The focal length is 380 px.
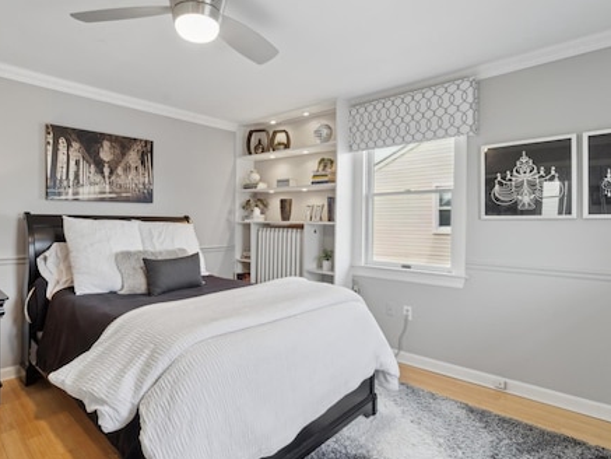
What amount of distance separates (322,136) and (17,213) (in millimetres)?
2782

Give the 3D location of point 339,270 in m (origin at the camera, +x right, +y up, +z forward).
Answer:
(0.29, -0.39, 3.62)

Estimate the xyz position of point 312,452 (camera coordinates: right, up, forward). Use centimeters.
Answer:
(3, -118, 203)

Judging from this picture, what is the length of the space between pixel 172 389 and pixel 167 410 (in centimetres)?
7

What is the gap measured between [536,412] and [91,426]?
2841 millimetres

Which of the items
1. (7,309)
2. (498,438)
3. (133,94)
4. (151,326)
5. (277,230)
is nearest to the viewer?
(151,326)

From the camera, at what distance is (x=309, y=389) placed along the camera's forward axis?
1.86 metres

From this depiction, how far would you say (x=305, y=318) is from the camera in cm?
198

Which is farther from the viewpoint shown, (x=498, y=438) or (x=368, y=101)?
(x=368, y=101)

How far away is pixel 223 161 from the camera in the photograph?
14.1 feet

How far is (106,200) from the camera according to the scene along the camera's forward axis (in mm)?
3256

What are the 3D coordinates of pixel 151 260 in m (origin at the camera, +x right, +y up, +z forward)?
(-1.09, -0.22, 2.56)

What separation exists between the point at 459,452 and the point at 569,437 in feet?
2.42

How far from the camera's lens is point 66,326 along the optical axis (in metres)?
2.18

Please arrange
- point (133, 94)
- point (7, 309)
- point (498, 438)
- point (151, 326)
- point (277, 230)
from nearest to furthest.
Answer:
point (151, 326) → point (498, 438) → point (7, 309) → point (133, 94) → point (277, 230)

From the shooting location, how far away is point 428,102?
3180 mm

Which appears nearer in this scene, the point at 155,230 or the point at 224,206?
the point at 155,230

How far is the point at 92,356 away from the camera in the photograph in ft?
5.46

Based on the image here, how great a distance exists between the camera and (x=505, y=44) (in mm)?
2637

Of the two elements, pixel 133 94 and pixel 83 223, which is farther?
pixel 133 94

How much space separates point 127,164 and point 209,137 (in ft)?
3.42

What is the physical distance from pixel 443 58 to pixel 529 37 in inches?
19.6

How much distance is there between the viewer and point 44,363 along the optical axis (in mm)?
2374
